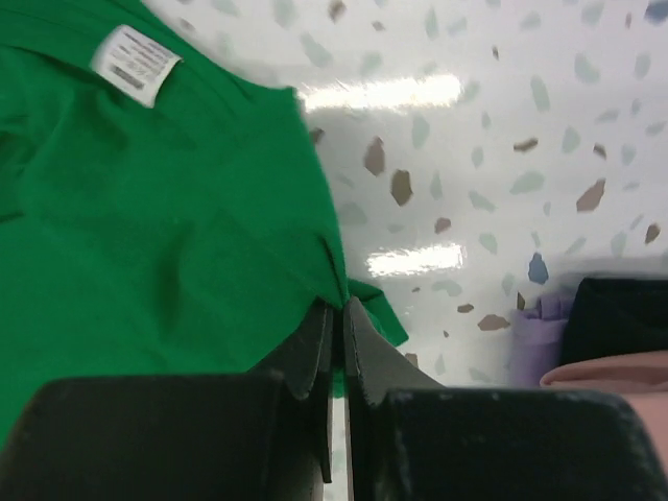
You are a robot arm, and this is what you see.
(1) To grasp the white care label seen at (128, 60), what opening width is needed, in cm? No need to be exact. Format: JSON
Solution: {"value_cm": 3}
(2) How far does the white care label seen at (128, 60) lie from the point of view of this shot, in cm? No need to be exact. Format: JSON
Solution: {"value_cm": 20}
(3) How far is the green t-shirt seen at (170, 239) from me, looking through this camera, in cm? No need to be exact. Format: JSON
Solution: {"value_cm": 23}
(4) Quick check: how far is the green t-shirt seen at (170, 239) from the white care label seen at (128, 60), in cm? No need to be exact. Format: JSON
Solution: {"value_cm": 9}
